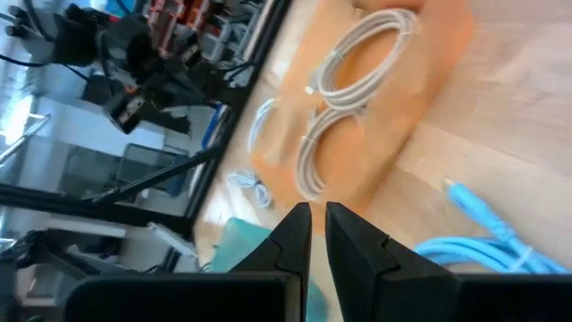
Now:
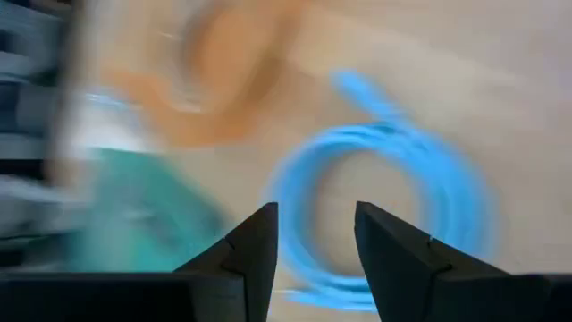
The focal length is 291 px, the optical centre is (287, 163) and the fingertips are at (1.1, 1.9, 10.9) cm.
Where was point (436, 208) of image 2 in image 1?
out of view
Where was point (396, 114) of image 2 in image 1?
[509, 234]
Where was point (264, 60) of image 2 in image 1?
[380, 166]
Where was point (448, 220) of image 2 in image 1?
out of view
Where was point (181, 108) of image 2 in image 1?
[308, 197]
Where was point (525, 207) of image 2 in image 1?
out of view
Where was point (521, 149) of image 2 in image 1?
out of view
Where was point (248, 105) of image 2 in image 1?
[362, 202]
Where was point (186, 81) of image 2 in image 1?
[311, 175]
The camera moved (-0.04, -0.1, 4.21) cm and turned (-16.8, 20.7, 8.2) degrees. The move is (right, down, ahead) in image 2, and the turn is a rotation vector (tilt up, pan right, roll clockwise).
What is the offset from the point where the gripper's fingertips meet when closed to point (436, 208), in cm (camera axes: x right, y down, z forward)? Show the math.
Same point in image 1: out of view, so can't triangulate
Estimated depth ≈ 17.6 cm
Right of the camera = (x - centre x) · depth / focal length = (436 - 287) · 17.6 / 291 = 9.0 cm
Down from the camera = (y - centre y) · depth / focal length = (208 - 163) · 17.6 / 291 = 2.7 cm
From the fingertips = (right, down, depth) - fingertips = (9.0, 2.7, 17.6) - (1.1, 1.9, 10.9) = (7.9, 0.8, 6.7) cm
Between the fingers? no
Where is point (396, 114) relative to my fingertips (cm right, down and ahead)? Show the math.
Same point in image 1: (509, 234)
Lens distortion: small, but the parallax is too slight for a reliable depth
Estimated depth ≈ 17.8 cm
Right of the camera = (x - centre x) · depth / focal length = (396 - 287) · 17.8 / 291 = 6.7 cm
Down from the camera = (y - centre y) · depth / focal length = (114 - 163) · 17.8 / 291 = -3.0 cm
From the fingertips = (right, down, depth) - fingertips = (6.7, -3.0, 17.8) - (1.1, 1.9, 10.9) = (5.6, -4.9, 6.9) cm
Between the fingers? no
